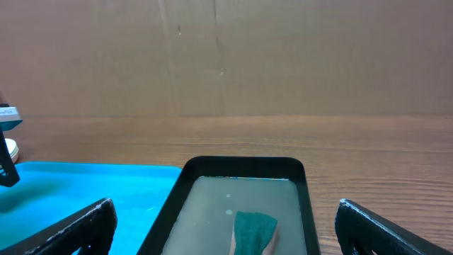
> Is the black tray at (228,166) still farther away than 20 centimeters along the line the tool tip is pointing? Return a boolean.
true
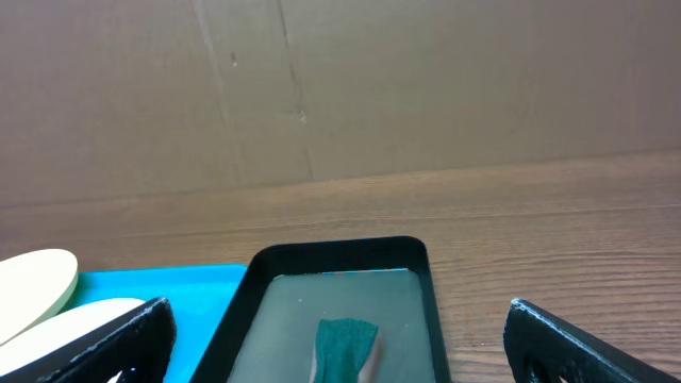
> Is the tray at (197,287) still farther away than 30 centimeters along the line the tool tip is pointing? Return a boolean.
false
